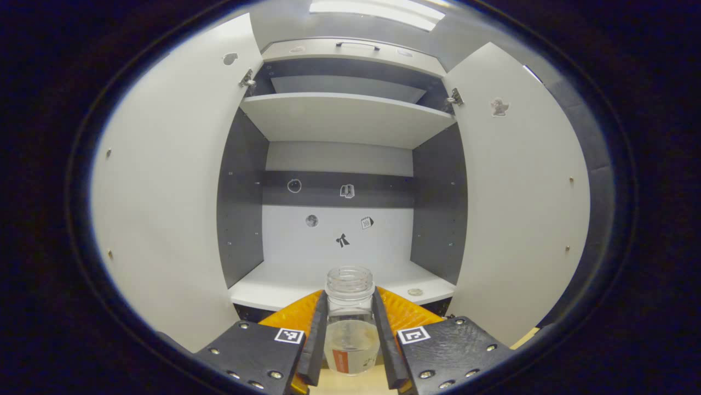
| the spot at (478, 194) compared to the open white cabinet @ (339, 118), nearer | the spot at (478, 194) |
| depth order the spot at (276, 133) vs the spot at (447, 216) - farther | the spot at (276, 133) |
| lens-to-spot at (433, 308) distance | 35.5 cm |
| depth of the spot at (494, 215) | 23.9 cm |
| the spot at (453, 230) distance to camera | 36.4 cm |
| the spot at (388, 210) camera distance | 56.4 cm |
